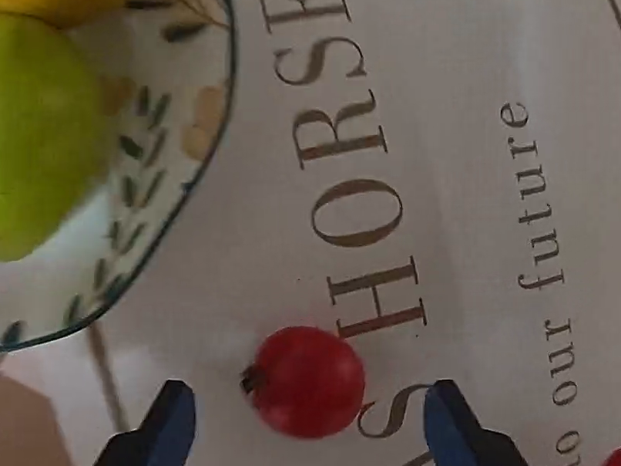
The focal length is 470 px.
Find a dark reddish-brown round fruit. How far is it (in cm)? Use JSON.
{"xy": [305, 379], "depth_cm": 11.9}
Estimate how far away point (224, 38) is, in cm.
10.9
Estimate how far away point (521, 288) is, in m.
0.148
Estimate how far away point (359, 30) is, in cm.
14.1
